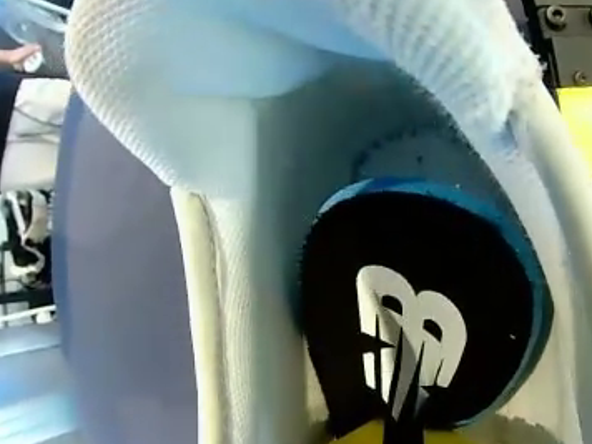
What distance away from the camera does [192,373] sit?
0.609ft

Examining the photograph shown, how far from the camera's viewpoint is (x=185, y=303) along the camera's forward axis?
190 mm

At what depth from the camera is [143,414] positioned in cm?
21.9

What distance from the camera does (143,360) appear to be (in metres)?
0.216

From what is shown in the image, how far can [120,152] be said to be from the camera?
0.259 meters

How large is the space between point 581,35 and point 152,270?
0.765 ft

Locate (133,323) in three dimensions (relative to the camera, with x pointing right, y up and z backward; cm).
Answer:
(-12.0, -6.3, -22.4)

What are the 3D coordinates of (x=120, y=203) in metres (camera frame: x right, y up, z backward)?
(-0.137, 0.020, -0.247)

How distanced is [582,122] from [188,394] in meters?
0.223

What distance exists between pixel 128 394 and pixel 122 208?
0.138 metres

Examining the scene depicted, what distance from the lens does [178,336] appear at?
0.193 m

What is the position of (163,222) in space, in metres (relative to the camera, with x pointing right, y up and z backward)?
(-0.083, 0.003, -0.209)

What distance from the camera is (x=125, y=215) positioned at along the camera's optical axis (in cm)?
24.0

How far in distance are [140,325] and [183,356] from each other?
5.1 centimetres

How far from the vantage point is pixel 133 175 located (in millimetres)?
239

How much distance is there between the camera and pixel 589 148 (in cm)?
6.0
